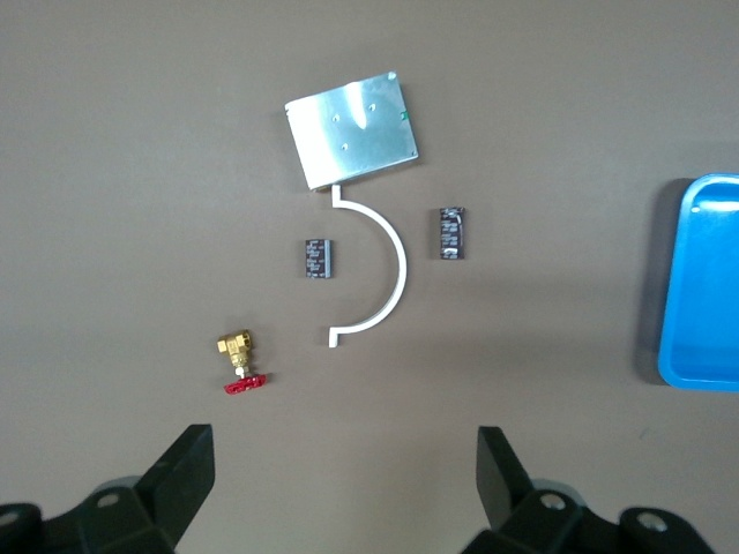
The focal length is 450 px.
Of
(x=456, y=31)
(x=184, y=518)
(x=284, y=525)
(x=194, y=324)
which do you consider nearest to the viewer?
(x=184, y=518)

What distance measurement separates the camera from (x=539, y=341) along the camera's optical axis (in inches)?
22.73

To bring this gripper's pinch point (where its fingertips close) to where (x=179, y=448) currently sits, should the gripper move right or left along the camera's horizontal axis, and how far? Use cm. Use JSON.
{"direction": "left", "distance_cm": 4.7}

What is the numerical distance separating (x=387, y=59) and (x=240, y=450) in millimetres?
534

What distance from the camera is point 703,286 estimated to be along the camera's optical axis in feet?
1.853

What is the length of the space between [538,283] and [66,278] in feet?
1.976

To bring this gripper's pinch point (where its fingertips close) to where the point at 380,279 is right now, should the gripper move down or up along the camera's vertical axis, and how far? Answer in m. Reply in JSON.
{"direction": "up", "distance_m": 0.065}

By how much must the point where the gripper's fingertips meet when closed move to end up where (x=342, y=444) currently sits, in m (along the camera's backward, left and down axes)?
(-0.432, 0.031, 0.156)

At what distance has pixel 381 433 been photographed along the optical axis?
23.41 inches

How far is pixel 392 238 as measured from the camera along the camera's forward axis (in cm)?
55.9

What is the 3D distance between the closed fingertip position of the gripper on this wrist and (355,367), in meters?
0.421

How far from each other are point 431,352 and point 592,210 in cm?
26.9

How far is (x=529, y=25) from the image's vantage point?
1.724 feet

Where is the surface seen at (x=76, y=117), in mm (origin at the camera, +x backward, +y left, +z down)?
(-540, 361, -201)

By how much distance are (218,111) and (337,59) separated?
0.514 feet

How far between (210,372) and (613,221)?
549 mm

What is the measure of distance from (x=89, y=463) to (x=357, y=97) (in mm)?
591

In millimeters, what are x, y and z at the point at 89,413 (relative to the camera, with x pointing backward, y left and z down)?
(-591, 378, 176)

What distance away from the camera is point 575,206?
55.4 centimetres

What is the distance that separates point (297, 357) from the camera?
581mm

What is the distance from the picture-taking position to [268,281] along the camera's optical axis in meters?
0.568

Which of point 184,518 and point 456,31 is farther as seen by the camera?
point 456,31

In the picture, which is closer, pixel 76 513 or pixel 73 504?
pixel 76 513

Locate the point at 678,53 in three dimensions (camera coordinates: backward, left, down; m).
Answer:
(-0.529, -0.364, -0.272)

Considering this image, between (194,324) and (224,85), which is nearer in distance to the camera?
(224,85)

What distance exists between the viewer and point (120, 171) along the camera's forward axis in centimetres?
54.9

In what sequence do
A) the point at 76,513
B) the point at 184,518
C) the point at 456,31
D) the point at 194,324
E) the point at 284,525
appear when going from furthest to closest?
the point at 284,525
the point at 194,324
the point at 456,31
the point at 184,518
the point at 76,513
